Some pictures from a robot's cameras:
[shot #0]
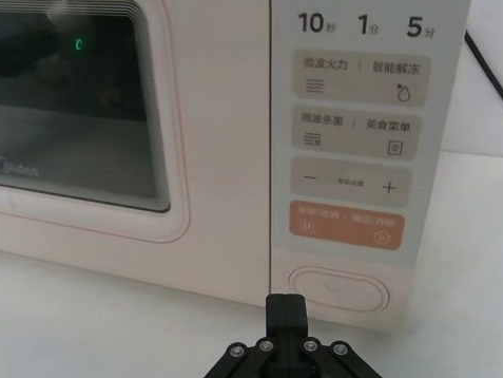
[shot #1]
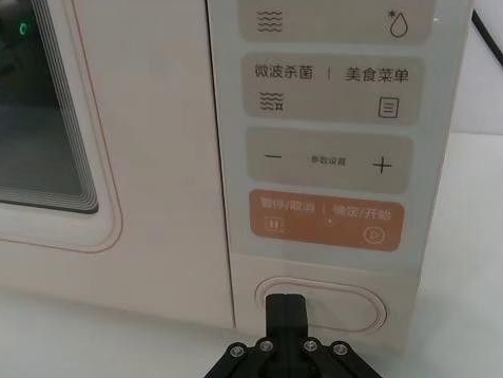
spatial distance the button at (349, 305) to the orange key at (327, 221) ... 45 mm
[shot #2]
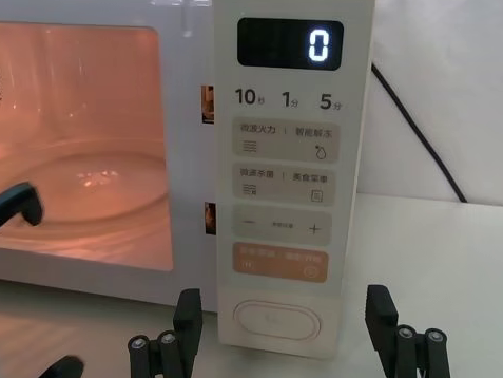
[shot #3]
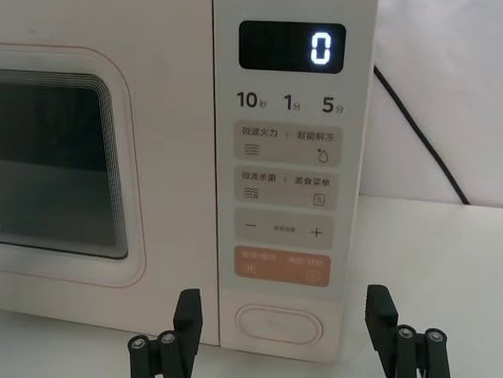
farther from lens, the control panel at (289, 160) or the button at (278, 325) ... the button
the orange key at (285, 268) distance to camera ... 249 mm
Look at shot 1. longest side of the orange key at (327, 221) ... 57 mm
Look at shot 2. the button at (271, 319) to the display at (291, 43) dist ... 173 mm
